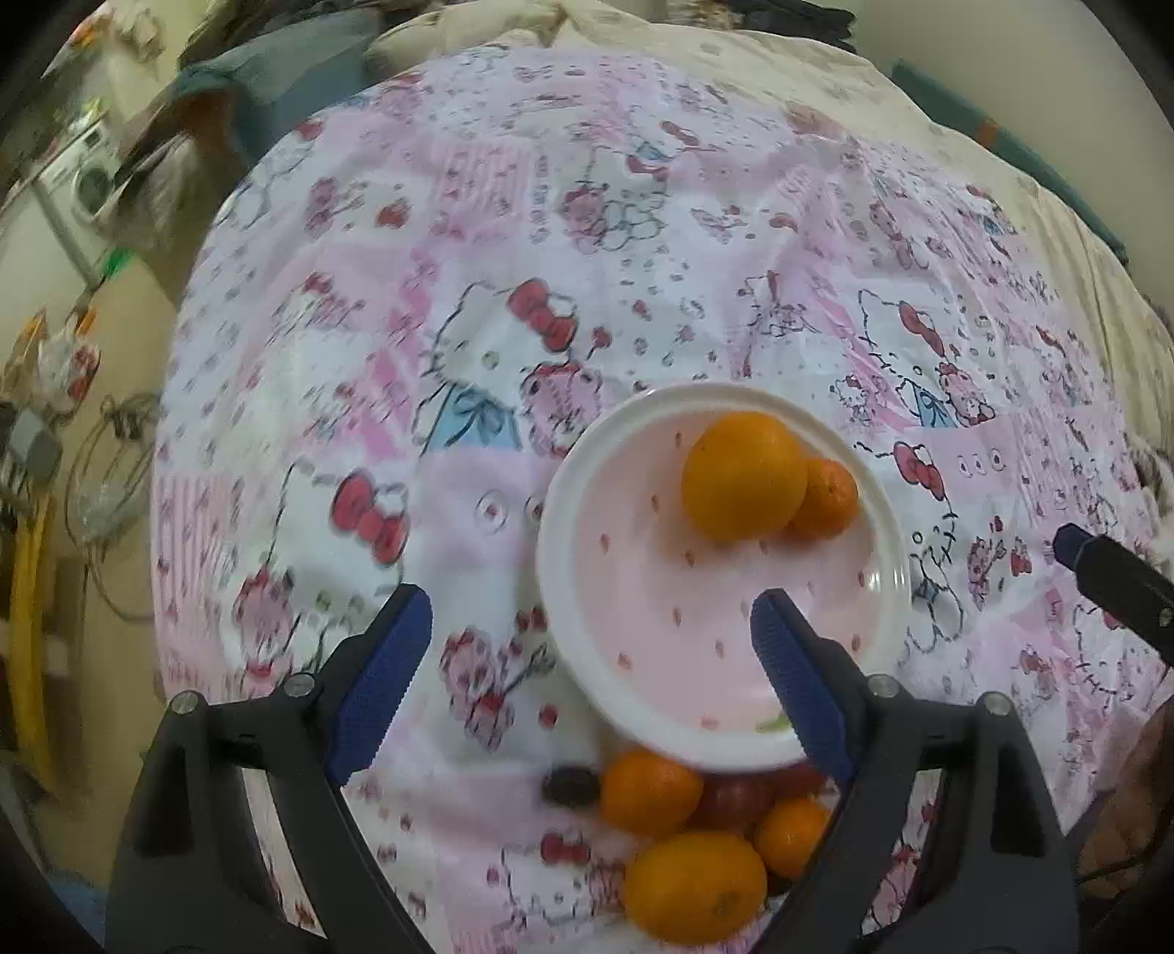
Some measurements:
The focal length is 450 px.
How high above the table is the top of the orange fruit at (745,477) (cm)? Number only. 4.0
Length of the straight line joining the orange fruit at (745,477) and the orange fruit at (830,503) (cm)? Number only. 5.7
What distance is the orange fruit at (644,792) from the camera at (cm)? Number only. 14.3
